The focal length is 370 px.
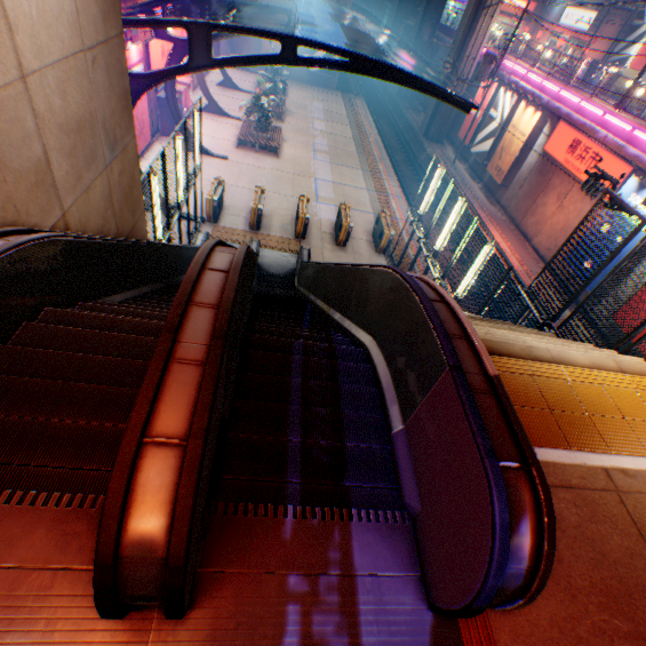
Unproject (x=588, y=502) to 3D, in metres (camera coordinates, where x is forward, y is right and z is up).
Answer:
(3.27, 2.39, -1.62)

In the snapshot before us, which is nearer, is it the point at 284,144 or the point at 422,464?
the point at 422,464

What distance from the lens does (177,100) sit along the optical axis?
21.0 meters

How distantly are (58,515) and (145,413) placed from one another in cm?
114

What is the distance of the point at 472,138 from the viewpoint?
101 ft

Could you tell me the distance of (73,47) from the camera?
4613 millimetres

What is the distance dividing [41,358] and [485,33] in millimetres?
36687

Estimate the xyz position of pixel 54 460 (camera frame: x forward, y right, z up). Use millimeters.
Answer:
(2486, -1884, -964)

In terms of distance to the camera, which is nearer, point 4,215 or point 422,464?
point 422,464

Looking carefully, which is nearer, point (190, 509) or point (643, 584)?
point (190, 509)

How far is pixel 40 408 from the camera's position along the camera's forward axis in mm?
2720

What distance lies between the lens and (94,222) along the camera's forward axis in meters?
5.67

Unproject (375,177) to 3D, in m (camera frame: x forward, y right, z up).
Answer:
(24.88, 3.47, 9.60)

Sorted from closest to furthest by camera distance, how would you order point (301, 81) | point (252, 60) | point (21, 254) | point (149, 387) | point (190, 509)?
1. point (190, 509)
2. point (149, 387)
3. point (21, 254)
4. point (252, 60)
5. point (301, 81)

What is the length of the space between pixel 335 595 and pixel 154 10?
21.7m

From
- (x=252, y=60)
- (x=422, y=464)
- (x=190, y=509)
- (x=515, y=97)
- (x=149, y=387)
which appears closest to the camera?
(x=190, y=509)

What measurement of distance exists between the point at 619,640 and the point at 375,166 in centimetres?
2731

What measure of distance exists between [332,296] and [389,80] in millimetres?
9990

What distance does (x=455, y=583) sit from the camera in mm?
2154

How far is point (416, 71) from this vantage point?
42.3 meters

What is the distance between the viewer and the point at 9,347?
10.1 feet

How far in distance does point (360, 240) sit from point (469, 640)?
17.2 meters

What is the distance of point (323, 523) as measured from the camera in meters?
2.58
